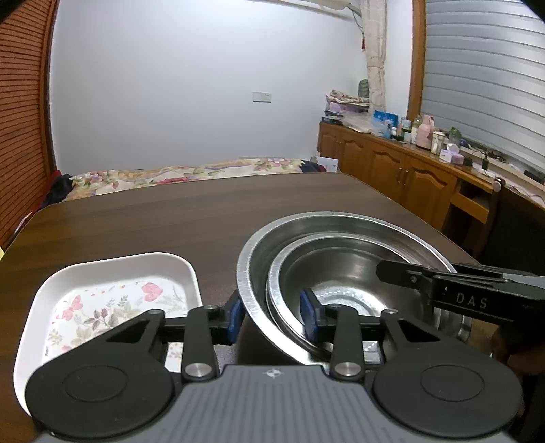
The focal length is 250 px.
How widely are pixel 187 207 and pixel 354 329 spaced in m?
0.309

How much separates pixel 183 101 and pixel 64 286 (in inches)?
77.59

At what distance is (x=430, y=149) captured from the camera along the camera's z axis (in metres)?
1.370

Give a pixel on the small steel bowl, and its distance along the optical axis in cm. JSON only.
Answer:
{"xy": [344, 273], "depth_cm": 21.6}

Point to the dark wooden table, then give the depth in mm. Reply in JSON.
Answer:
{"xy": [170, 218], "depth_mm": 312}

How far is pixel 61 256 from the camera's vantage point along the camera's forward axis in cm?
21.9

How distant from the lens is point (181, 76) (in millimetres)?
1581

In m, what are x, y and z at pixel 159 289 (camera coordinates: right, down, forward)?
(-0.096, 0.044, 0.191)

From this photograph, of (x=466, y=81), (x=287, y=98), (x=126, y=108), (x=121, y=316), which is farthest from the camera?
(x=287, y=98)

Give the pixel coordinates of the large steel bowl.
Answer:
(259,273)

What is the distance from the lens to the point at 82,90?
1300 mm

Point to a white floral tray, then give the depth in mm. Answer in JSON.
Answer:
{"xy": [112, 293], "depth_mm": 179}

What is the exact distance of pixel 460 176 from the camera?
0.981 metres

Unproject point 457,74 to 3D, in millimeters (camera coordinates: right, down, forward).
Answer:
(1262, -1120, 1130)

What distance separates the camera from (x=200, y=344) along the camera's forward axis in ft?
0.238

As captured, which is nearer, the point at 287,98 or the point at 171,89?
the point at 171,89

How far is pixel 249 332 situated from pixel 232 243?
0.122m

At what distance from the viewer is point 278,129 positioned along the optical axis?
82.43 inches

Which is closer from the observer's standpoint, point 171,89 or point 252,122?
point 171,89

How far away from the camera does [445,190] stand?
1083 mm

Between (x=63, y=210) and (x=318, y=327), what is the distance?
1.464ft
